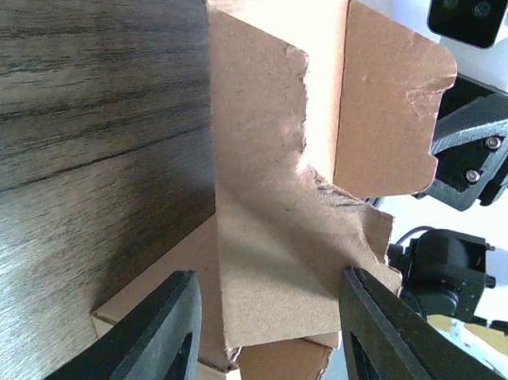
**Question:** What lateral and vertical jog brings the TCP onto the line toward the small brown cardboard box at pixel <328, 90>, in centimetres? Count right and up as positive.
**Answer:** (+2.2, +3.5)

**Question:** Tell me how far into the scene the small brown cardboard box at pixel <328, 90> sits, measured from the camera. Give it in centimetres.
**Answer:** 14.1

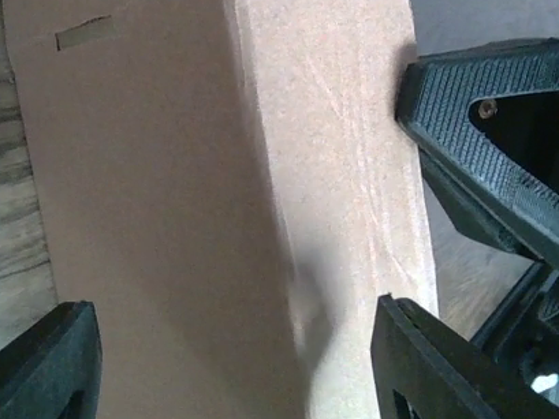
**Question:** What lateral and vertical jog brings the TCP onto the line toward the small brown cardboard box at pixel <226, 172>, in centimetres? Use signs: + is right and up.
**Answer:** (-0.2, +2.4)

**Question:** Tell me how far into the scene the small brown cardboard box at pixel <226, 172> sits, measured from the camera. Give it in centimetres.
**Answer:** 9.8

